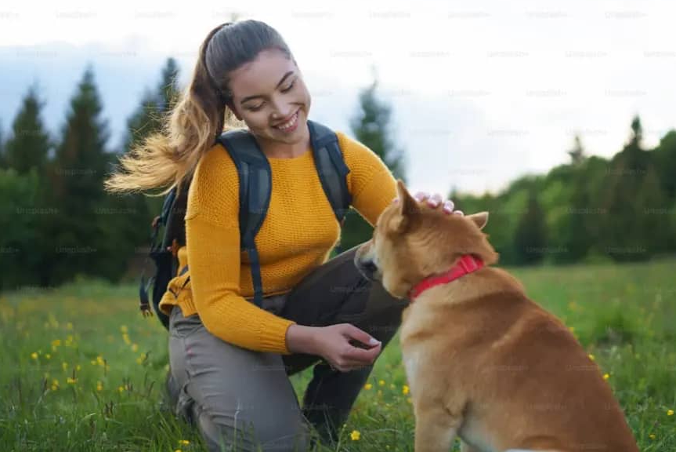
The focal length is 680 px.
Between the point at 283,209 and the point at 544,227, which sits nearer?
the point at 283,209

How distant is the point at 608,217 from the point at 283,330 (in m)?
39.6

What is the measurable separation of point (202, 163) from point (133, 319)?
723cm

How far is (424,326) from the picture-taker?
284 centimetres

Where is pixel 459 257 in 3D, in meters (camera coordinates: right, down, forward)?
(0.52, 0.14, 2.90)

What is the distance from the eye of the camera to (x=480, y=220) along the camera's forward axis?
3.27 meters

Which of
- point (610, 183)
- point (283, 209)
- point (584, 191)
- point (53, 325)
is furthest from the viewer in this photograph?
point (584, 191)

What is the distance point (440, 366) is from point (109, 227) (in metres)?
23.7

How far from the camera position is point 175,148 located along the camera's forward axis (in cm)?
351

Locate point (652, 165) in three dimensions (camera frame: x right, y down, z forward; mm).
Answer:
(18612, -3597, 40030)

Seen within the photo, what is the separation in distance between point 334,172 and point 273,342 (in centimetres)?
98

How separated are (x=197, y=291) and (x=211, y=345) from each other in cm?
31

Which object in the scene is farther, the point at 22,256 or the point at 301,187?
the point at 22,256

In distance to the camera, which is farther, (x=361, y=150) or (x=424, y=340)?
(x=361, y=150)

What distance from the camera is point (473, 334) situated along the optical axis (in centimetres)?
274

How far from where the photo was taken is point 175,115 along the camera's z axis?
3.60 meters

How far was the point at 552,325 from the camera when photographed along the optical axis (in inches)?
106

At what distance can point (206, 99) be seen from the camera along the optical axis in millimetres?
3556

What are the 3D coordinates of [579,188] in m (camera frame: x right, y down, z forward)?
(19.49, -3.01, 54.66)

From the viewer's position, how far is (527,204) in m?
56.2

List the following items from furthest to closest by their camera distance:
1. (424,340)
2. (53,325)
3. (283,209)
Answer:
(53,325)
(283,209)
(424,340)

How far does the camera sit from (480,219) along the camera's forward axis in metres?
3.27

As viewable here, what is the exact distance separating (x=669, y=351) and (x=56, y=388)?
15.4 feet
